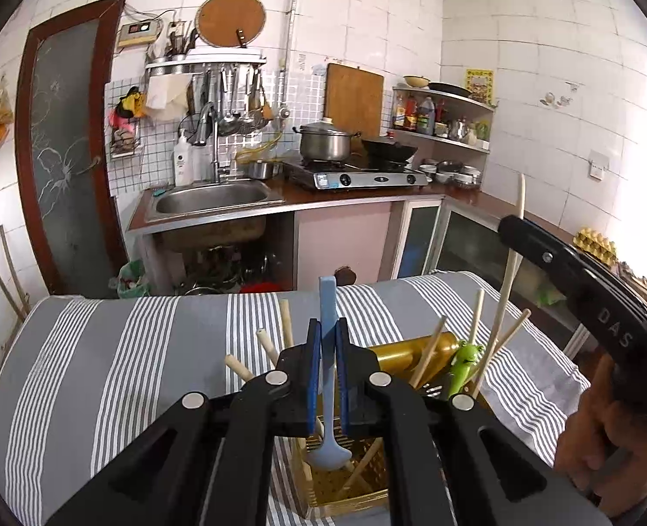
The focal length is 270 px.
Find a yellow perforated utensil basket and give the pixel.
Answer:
[349, 493]

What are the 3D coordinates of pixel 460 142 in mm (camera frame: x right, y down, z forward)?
(901, -795, 1469)

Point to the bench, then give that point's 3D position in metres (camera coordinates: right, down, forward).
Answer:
[111,376], at (-0.295, 0.157, 0.258)

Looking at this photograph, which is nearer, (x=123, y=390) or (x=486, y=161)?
(x=123, y=390)

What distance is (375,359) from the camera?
91 millimetres

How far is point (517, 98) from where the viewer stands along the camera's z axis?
118.1cm

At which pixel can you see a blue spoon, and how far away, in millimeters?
[327,452], 129 millimeters

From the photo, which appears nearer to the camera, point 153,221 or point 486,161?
point 153,221

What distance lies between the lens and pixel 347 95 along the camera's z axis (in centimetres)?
138.1

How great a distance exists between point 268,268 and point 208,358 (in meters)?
1.04

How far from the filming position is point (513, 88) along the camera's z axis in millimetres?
1174

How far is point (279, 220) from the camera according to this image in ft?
3.62

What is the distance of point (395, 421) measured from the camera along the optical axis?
59 millimetres

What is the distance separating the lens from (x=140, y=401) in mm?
242

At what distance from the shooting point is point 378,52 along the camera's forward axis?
1332mm

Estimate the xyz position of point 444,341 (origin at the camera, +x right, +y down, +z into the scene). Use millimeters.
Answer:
(90, 59, 180)

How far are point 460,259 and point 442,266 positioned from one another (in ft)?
0.44

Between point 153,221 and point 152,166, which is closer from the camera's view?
point 153,221

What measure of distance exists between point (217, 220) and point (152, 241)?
266 millimetres

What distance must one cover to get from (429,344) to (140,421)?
0.32 meters
